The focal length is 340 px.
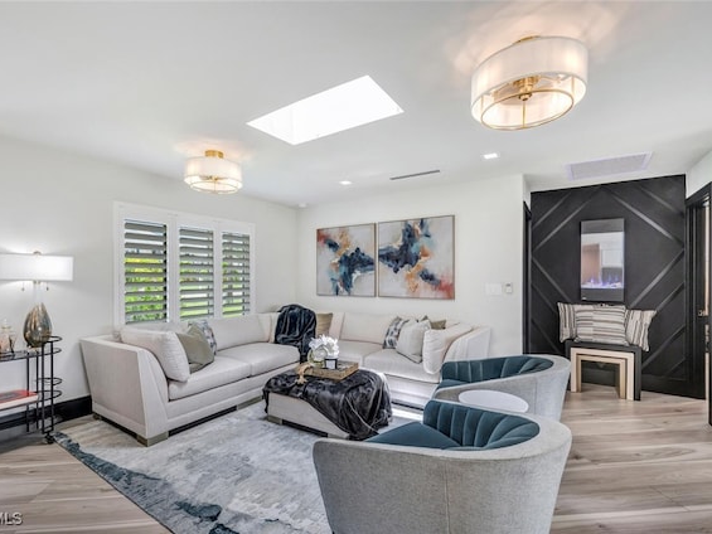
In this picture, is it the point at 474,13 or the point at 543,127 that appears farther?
the point at 543,127

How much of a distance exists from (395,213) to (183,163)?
2777 millimetres

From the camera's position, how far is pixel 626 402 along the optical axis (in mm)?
3897

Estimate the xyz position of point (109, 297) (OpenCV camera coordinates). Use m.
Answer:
(-2.57, 0.32, 3.39)

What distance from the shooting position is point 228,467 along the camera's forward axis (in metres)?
2.38

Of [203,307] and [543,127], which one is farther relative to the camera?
[203,307]

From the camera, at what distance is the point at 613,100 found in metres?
2.33

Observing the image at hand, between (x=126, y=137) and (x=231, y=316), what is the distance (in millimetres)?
2475

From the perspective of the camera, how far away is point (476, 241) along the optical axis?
14.2ft

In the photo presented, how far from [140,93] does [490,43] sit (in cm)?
209

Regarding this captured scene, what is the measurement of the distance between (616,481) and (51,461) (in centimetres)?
401

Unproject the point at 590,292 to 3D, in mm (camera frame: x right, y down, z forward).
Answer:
(3002, 333, 4544)

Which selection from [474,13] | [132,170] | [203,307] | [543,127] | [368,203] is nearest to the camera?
[474,13]

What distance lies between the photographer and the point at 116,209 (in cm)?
346

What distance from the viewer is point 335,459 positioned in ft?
4.68

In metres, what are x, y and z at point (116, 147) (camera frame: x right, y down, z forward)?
(-2.21, -1.09, 3.01)

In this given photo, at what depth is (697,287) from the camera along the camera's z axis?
4.04m

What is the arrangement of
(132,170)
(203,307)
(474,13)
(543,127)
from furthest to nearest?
(203,307) > (132,170) > (543,127) > (474,13)

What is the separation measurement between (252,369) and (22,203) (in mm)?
2585

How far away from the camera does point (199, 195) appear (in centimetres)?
431

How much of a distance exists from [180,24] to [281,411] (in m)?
2.90

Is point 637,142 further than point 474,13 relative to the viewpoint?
Yes

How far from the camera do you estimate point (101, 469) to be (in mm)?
2310
